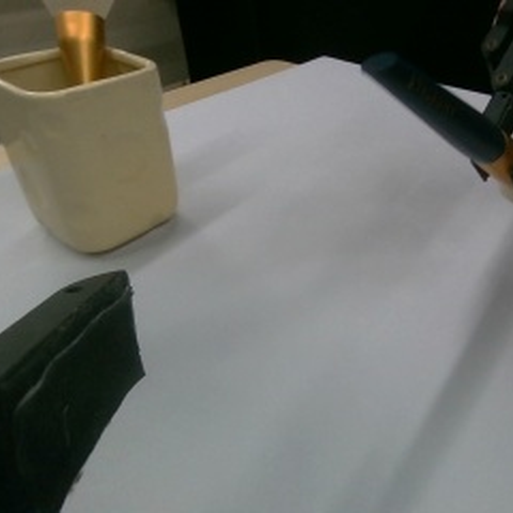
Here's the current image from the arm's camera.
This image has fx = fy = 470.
Give your best guess for how wide the cup is. Measure in cm. A rough figure will do. Return JSON.
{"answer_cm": 10}
Give an estimate of the distance between the cup near x=82, y=150 and the held brush near x=437, y=105. Measure in cm. A rough figure will do. Return JSON.
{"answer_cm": 20}
